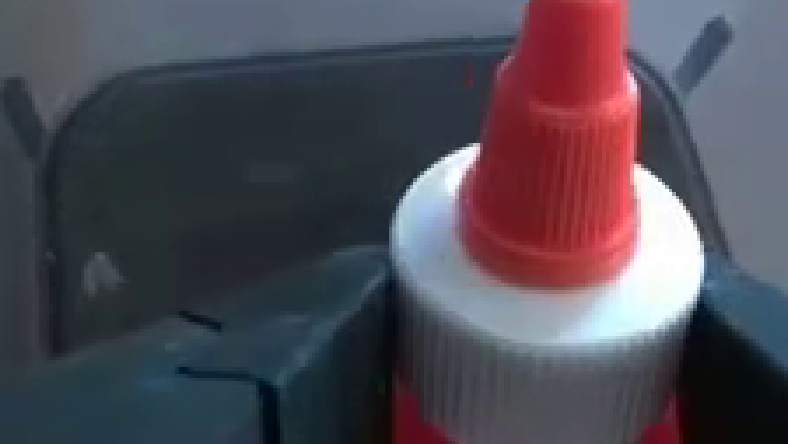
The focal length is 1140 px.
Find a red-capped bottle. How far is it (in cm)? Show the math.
Location: (544, 235)
Edges: (400, 338), (676, 359)
Size in pixels = √((676 − 400)² + (359 − 338)²) = 277 px
Actual size ≈ 2.2 cm
Distance = focal length × actual size ÷ size in pixels = 1140 × 2.2 ÷ 277 = 9.1 cm
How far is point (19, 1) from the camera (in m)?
0.209
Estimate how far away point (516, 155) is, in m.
0.087
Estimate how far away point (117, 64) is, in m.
0.207
